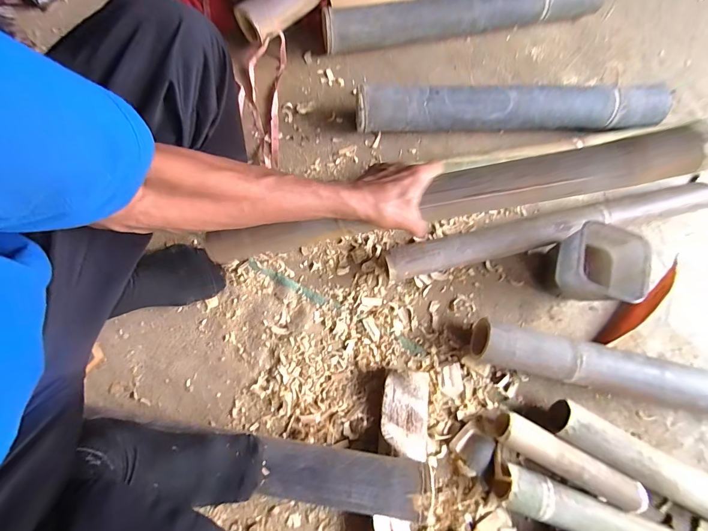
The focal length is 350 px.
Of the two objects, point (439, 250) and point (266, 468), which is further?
point (439, 250)

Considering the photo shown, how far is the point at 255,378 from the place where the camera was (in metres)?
0.577

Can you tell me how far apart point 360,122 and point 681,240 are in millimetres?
662

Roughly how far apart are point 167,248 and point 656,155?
704mm

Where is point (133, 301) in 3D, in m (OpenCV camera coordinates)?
(-0.343, 0.056, 0.543)

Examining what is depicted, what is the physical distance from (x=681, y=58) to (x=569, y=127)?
33.5cm

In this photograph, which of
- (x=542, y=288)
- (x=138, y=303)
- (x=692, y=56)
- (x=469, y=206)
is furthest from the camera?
(x=692, y=56)

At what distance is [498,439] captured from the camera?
0.552 metres

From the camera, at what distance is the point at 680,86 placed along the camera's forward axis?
28.56 inches

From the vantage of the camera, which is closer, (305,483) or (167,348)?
(305,483)

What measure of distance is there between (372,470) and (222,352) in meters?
0.302

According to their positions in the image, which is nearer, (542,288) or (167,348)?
(167,348)

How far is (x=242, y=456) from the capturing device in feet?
1.465

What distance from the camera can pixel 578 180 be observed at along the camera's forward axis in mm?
418

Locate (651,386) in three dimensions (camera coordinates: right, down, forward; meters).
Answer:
(0.475, 0.193, 0.557)

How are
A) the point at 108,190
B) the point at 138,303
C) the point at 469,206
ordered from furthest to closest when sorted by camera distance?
the point at 138,303
the point at 469,206
the point at 108,190

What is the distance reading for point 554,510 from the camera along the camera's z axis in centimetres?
51.1

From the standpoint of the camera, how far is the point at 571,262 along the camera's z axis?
1.792 ft

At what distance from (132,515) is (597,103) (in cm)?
88.0

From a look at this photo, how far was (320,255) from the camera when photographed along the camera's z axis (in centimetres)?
63.6

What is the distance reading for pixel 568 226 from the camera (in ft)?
2.002

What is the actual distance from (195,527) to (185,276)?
37.1 cm

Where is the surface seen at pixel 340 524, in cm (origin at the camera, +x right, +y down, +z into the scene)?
(-2.1, 39.8, 53.7)
